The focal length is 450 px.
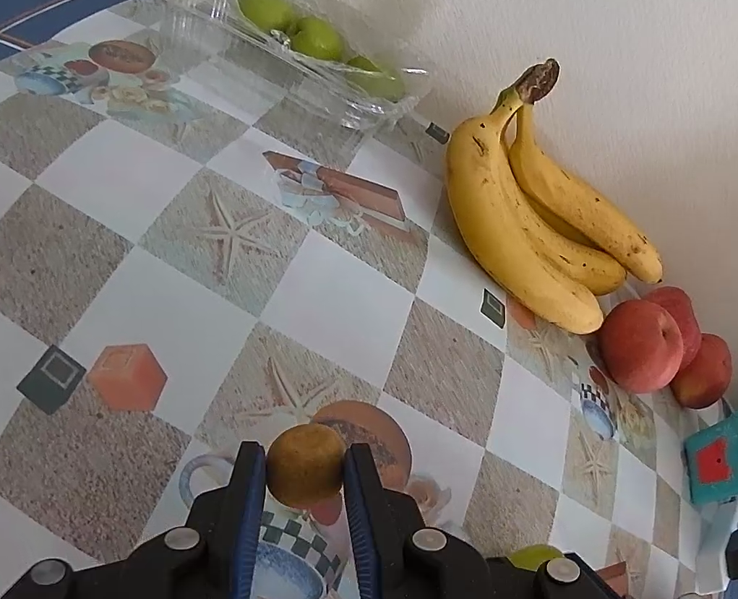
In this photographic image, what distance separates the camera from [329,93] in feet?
0.779

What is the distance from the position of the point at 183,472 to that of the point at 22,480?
0.064m

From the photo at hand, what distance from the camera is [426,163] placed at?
331 millimetres

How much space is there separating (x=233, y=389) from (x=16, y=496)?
9.9cm

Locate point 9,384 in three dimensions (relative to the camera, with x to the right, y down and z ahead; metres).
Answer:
(-0.136, 0.030, 0.127)

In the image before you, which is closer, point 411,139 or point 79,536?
point 79,536

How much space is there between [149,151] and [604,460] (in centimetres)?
34.6

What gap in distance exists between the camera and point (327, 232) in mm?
238

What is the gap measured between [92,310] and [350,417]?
0.122 m

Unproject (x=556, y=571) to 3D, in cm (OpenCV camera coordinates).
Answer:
(3.7, 4.8, 6.5)

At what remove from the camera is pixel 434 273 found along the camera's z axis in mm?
264

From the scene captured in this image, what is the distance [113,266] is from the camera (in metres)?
0.171

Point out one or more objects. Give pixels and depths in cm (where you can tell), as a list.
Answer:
- small round brown-yellow fruit (306, 469): 11.6 cm
- clear plastic tray (364, 108)

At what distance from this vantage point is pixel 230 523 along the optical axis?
0.244ft

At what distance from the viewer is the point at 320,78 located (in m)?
0.232

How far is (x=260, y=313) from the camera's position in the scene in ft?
0.644

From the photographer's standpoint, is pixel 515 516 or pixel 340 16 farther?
pixel 340 16

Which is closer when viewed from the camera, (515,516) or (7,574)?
(7,574)
